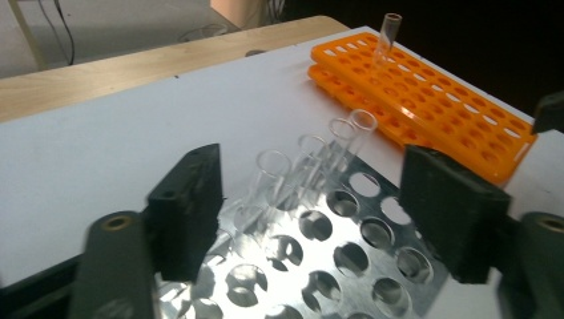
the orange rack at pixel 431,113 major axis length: 24.1cm
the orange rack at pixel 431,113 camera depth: 29.3cm
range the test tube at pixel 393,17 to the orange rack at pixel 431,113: 10.2cm
